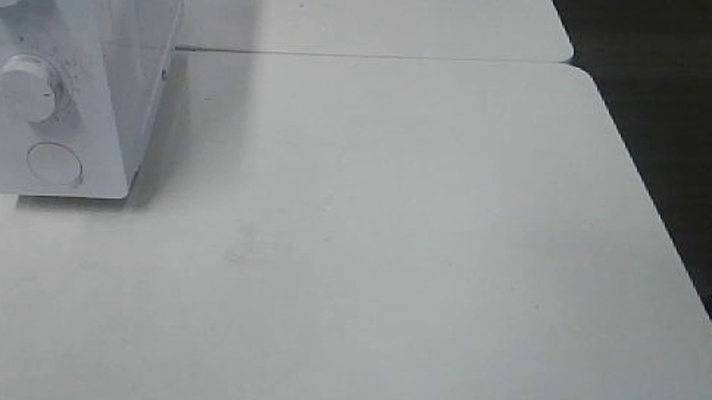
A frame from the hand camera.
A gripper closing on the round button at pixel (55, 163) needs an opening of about 3.5 cm.
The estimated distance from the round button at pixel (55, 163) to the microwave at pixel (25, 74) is 7.6 cm.
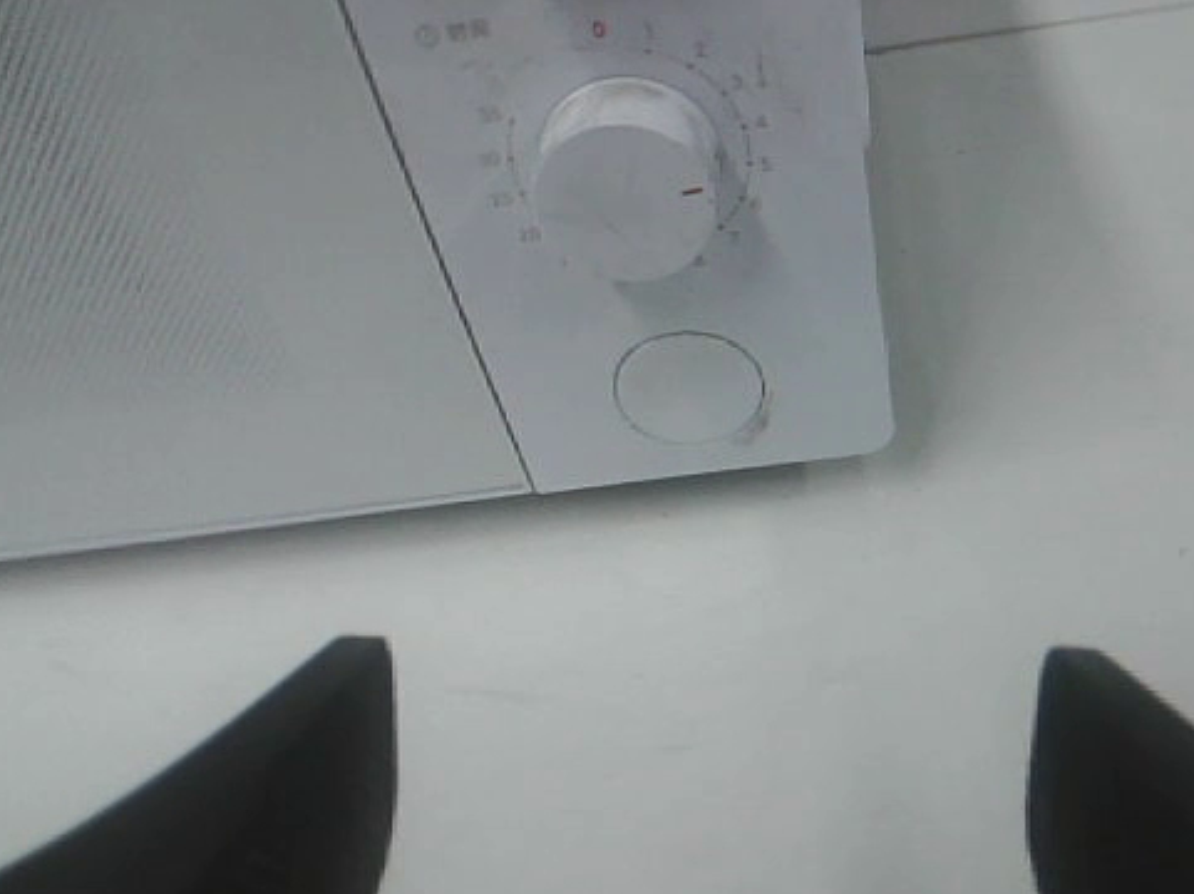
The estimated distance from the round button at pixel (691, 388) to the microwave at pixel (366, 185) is 8.4 cm.
